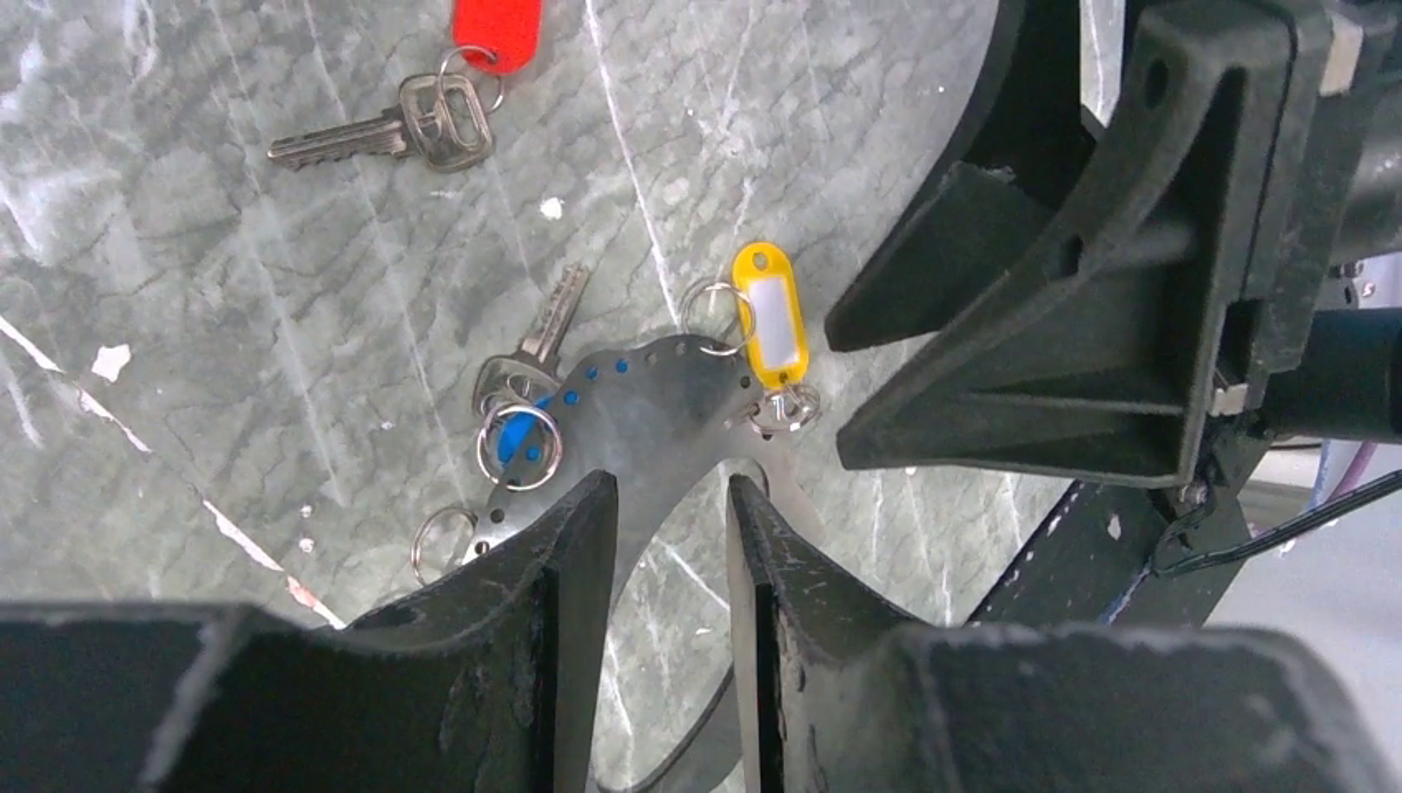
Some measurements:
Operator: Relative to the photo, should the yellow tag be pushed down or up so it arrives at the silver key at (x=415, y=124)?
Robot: up
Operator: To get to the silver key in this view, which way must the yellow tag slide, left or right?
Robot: left
